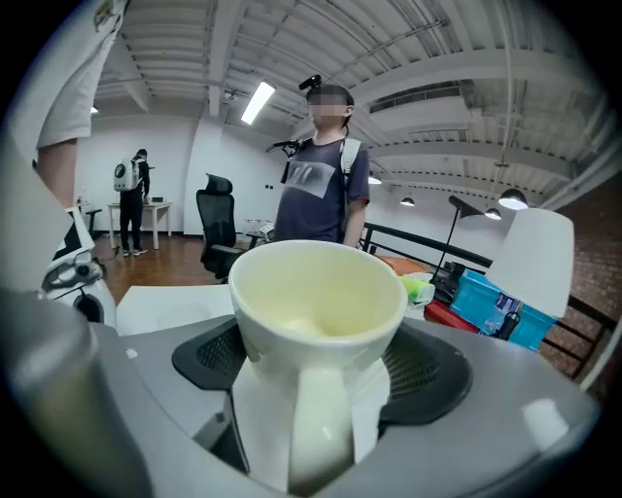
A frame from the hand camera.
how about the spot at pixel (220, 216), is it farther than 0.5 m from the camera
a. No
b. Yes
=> b
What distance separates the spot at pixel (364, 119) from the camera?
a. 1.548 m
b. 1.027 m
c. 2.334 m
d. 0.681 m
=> c
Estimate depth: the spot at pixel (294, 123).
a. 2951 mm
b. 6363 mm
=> a
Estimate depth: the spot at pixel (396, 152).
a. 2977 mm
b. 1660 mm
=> a
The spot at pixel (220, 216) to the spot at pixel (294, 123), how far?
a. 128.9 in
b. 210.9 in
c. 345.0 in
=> a
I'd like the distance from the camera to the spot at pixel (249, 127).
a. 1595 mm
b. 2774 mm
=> b
